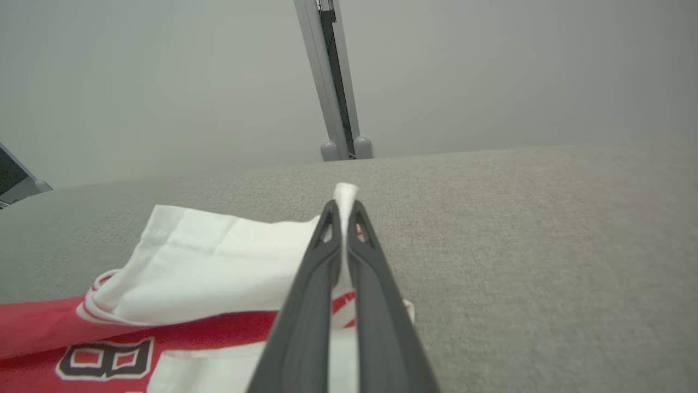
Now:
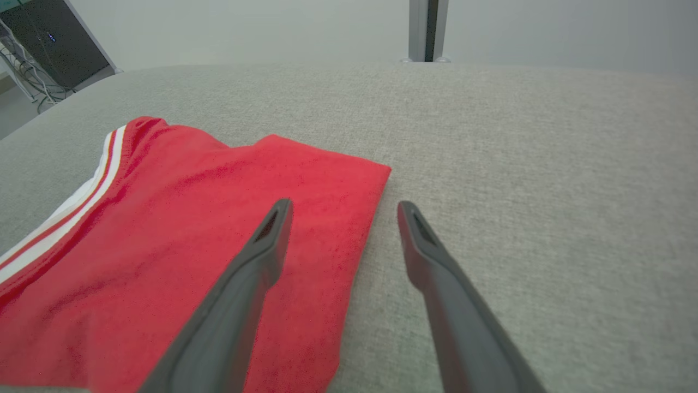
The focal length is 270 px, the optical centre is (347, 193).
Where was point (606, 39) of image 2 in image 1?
[499, 102]
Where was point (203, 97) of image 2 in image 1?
[85, 242]
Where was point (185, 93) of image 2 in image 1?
[69, 234]
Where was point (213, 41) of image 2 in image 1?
[135, 146]
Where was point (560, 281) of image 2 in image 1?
out of view
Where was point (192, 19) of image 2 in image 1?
[111, 128]
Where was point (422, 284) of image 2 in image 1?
on the gripper
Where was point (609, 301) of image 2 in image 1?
out of view
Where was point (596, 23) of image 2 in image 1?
[487, 91]
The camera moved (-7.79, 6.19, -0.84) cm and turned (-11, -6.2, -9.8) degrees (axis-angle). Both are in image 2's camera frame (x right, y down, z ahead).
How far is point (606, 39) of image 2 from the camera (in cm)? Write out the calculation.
Same point in image 1: (499, 102)
Lens distortion: too large to triangulate
Estimated depth: about 44.2 cm
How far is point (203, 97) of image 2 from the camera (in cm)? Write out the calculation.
Same point in image 1: (85, 242)
Lens distortion: too large to triangulate
Estimated depth: about 30.9 cm
